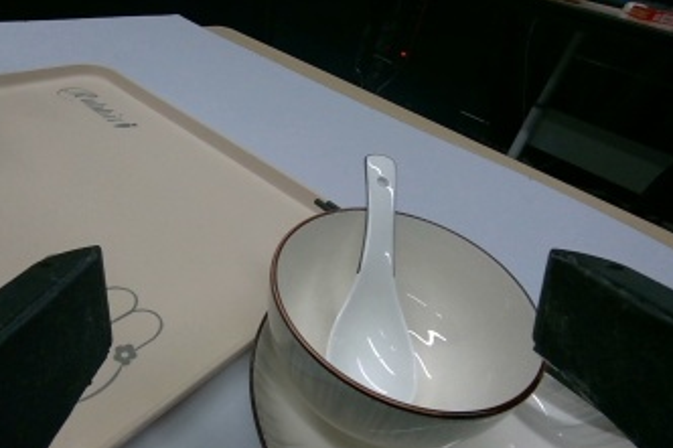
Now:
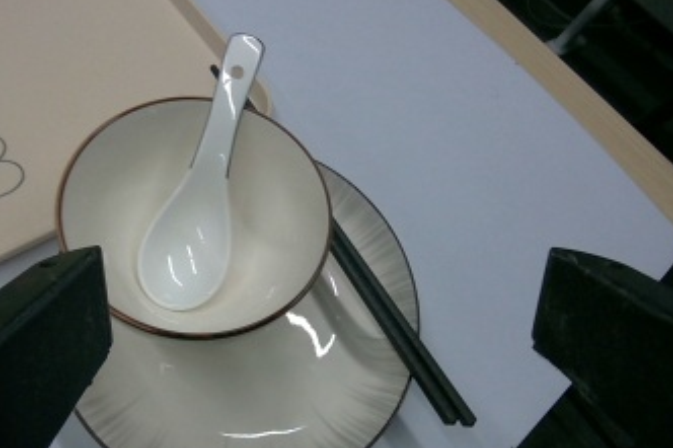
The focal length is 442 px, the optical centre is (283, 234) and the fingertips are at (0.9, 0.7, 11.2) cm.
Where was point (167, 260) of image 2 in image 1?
[357, 364]
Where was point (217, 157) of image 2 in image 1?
[383, 256]
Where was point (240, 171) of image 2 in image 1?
[401, 271]
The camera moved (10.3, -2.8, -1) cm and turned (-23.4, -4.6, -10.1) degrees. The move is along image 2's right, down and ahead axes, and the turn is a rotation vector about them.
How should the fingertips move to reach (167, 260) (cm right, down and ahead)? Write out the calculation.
Match in image 1: (357, 364)
Lens distortion: small
Without the rotation = (357, 364) rotated by (23.4, 4.6, 10.1) degrees = (383, 195)
Parallax in x = 383 - 167 = 216 px
Pixels from centre = 383 - 283 = 100 px
Depth = (focal length * move right - pixels from centre * move ahead) / parallax = (442 * 10.3 - 100 * (-1)) / 216 = (4552.6 - (-100)) / 216 = 4652.6 / 216 = 21.5 cm
Right of the camera = (x - centre x) * depth / focal length = (167 - 283) * 21.5 / 442 = -5.6 cm
Down from the camera = (y - centre y) * depth / focal length = (260 - 234) * 21.5 / 442 = 1.3 cm
Offset = (right, down, depth) - fingertips = (-5.6, 1.3, 21.5) - (0.9, 0.7, 11.2) = (-6.5, 0.6, 10.3) cm
Between the fingers? no
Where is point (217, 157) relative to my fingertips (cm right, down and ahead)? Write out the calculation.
Match in image 1: (383, 256)
Lens distortion: small
Without the rotation = (383, 256) rotated by (23.4, 4.6, 10.1) degrees = (439, 90)
Parallax in x = 439 - 217 = 222 px
Pixels from centre = 439 - 283 = 156 px
Depth = (focal length * move right - pixels from centre * move ahead) / parallax = (442 * 10.3 - 156 * (-1)) / 222 = (4552.6 - (-156)) / 222 = 4708.6 / 222 = 21.2 cm
Right of the camera = (x - centre x) * depth / focal length = (217 - 283) * 21.2 / 442 = -3.2 cm
Down from the camera = (y - centre y) * depth / focal length = (157 - 234) * 21.2 / 442 = -3.7 cm
Offset = (right, down, depth) - fingertips = (-3.2, -3.7, 21.2) - (0.9, 0.7, 11.2) = (-4.1, -4.4, 10.0) cm
Between the fingers? no
